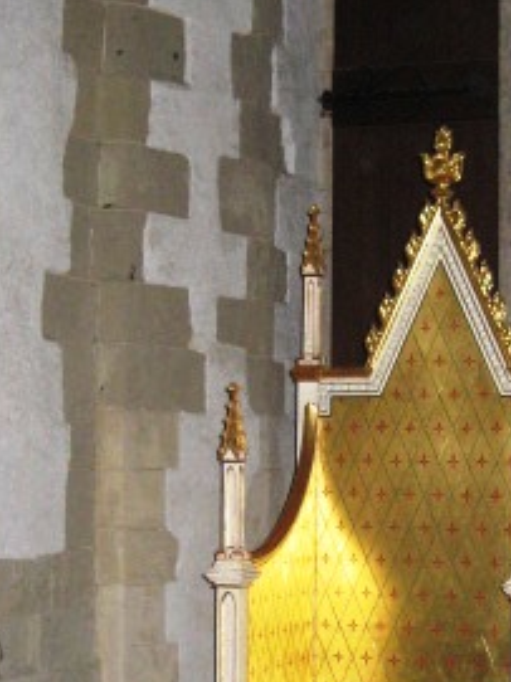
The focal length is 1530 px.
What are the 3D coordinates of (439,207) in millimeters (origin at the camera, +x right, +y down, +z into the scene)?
(502, -364, 4158)

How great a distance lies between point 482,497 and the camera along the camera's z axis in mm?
4173

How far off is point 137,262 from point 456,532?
4.37 feet

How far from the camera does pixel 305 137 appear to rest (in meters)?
5.75

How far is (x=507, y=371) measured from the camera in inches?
162

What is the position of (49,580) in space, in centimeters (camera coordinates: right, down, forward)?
(-60, 70, 445)

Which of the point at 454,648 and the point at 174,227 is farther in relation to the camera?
the point at 174,227

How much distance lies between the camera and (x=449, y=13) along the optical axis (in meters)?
5.77

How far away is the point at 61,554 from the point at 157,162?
1.26 meters

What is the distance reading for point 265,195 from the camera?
536 cm

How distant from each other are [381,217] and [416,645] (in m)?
2.11

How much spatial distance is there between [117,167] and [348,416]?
1.11 m

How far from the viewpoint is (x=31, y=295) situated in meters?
4.43

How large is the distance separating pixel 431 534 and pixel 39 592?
1.14 m

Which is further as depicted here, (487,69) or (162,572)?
(487,69)

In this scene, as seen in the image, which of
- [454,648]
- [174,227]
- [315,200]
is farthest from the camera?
[315,200]

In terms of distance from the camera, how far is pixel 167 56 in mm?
4915

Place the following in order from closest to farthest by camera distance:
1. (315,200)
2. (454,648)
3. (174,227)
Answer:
(454,648)
(174,227)
(315,200)

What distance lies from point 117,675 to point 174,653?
0.21 m

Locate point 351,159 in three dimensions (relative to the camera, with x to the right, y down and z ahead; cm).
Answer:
(37, -70, 589)

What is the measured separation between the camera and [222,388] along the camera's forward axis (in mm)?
5091

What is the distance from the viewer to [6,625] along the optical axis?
4.24 metres

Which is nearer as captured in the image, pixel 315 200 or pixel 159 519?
pixel 159 519
